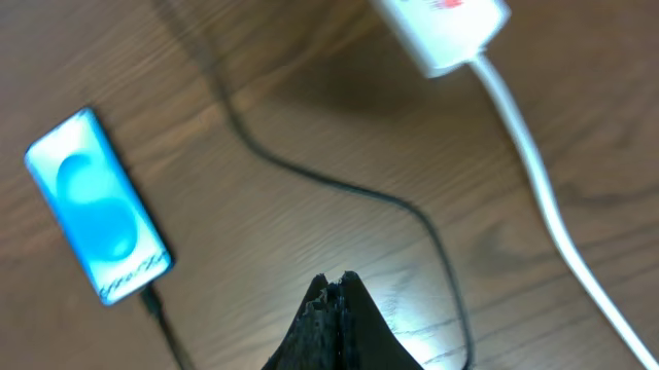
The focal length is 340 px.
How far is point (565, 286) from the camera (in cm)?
24.7
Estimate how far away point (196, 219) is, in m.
0.280
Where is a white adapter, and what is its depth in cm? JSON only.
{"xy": [445, 29], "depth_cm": 23.3}
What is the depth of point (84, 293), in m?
0.292
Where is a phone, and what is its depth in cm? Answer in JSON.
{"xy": [72, 162], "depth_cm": 28.3}
